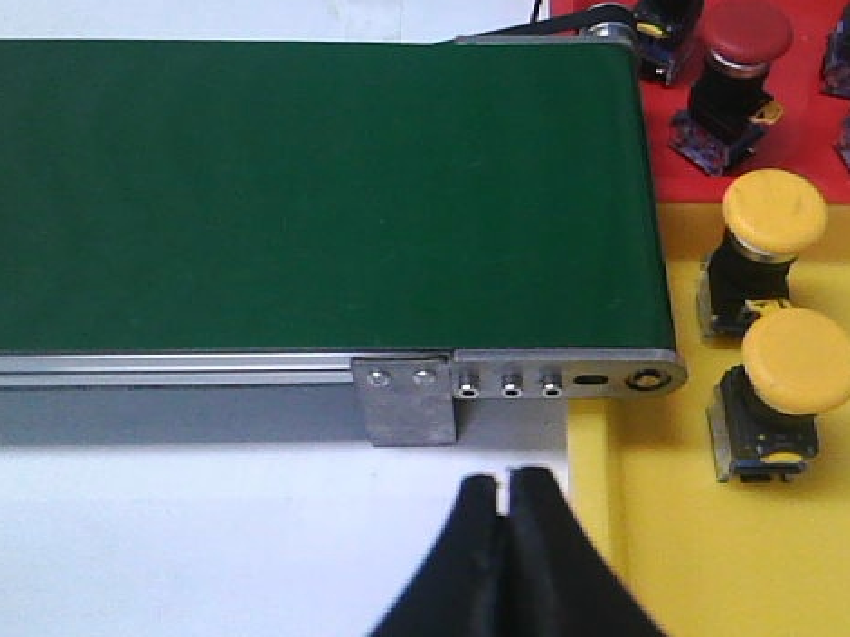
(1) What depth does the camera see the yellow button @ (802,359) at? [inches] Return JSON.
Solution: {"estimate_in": 11.4}
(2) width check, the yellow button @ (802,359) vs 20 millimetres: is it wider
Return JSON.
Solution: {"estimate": true}
